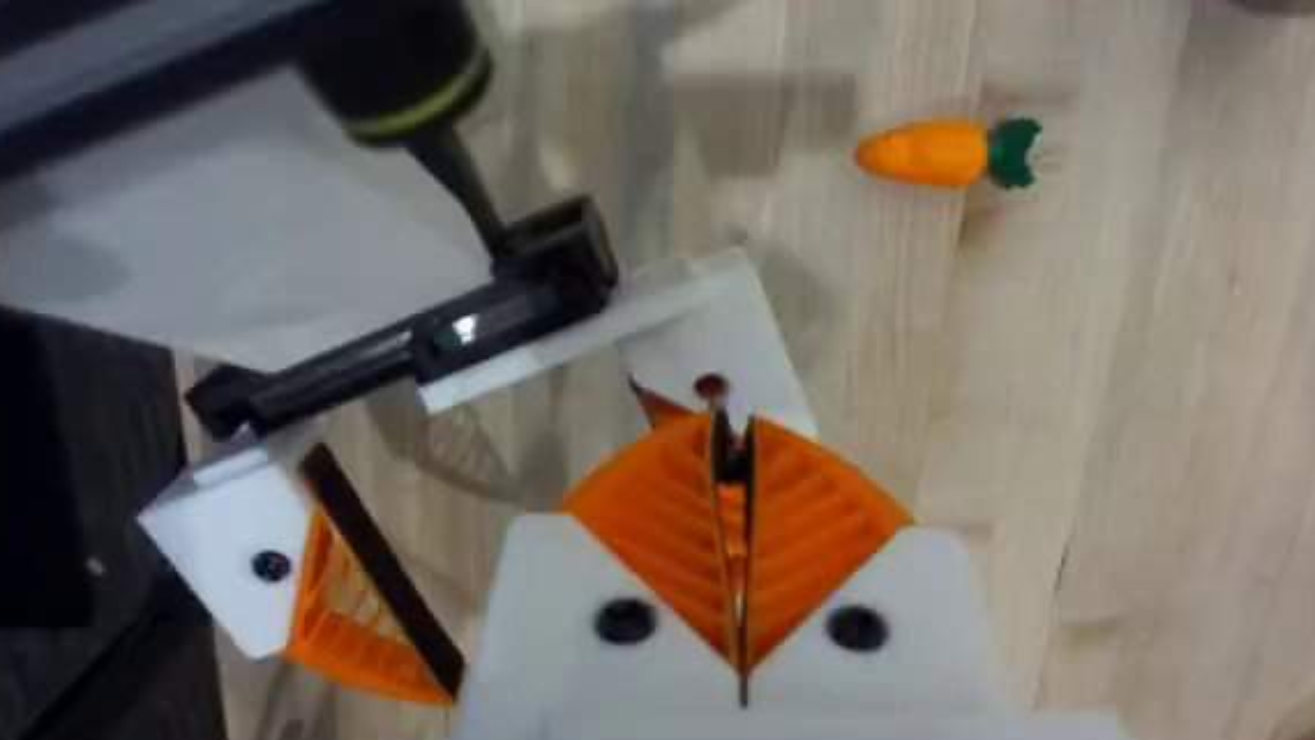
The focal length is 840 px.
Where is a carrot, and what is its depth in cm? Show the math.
Position in the image: (937, 153)
Endpoints: (857, 153), (1027, 153)
Apparent span = 1027 − 857 = 170 px
Actual span ≈ 7.3 cm
Depth = focal length × actual span / apparent span = 840 × 7.3 / 170 = 36.1 cm
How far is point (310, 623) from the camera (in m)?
0.241
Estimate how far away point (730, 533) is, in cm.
17.0
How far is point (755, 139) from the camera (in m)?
0.375
